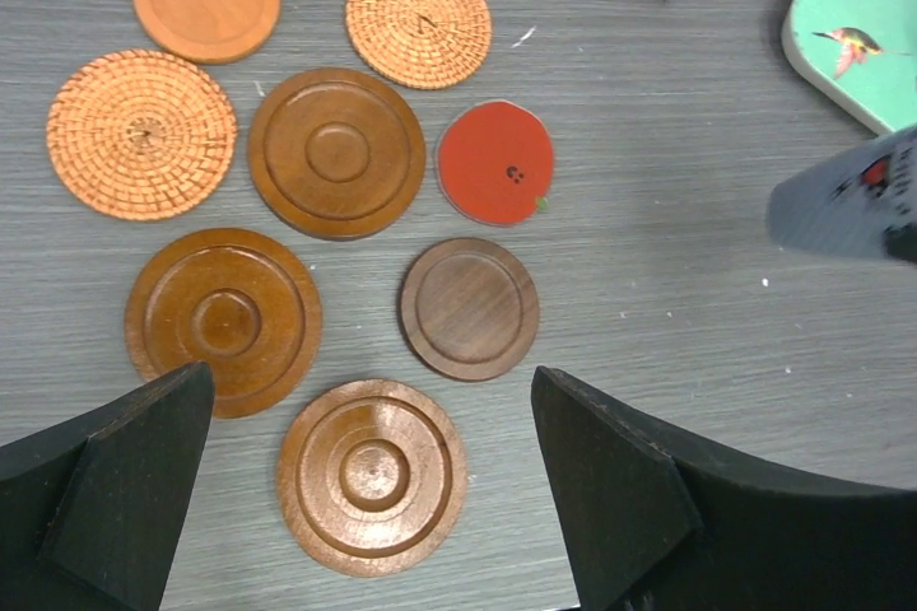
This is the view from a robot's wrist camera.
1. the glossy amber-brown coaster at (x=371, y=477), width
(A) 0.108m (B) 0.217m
A
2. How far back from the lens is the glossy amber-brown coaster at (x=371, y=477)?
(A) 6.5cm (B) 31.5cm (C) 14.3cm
B
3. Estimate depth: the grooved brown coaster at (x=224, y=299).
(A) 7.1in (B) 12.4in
B
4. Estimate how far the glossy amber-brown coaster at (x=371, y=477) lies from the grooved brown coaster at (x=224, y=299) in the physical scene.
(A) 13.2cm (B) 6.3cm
A
